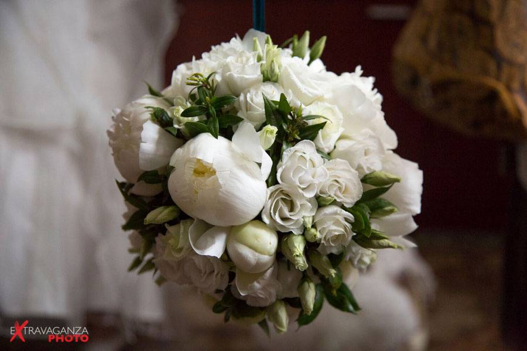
[request] Estimate how far from the lens the white peony at (x=221, y=177) is.
(1) 371cm
(2) 112cm
(3) 204cm
(4) 62cm
[reply] 4
[request] Estimate how far from the lens the flower bud at (x=252, y=246) is.
(1) 64cm
(2) 37cm
(3) 21cm
(4) 12cm
[reply] 1
[request] Estimate how far from the lens the white peony petal at (x=156, y=147) is.
(1) 65cm
(2) 128cm
[reply] 1
[request] Estimate how far from the lens the white rose bud at (x=302, y=168) is.
(1) 148cm
(2) 65cm
(3) 223cm
(4) 98cm
[reply] 2
[request] Estimate how far from the lens the surface at (x=173, y=253) is.
(1) 35cm
(2) 66cm
[reply] 2
[request] Estimate how far from the lens the bouquet of white flowers is.
(1) 35cm
(2) 64cm
[reply] 2
